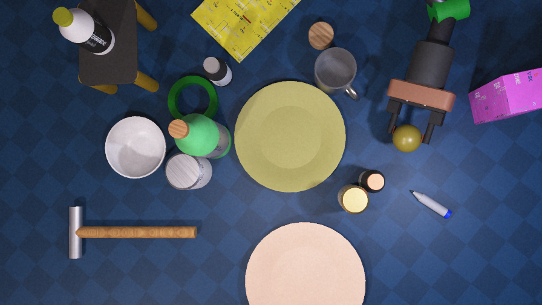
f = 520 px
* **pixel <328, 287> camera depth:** 1074mm.
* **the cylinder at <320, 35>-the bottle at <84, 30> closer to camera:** The bottle.
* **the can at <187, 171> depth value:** 1002mm.
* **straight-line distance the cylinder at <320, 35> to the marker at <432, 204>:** 415mm.
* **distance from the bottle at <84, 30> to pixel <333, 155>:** 531mm.
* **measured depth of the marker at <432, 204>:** 1049mm.
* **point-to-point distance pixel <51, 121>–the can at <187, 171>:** 370mm.
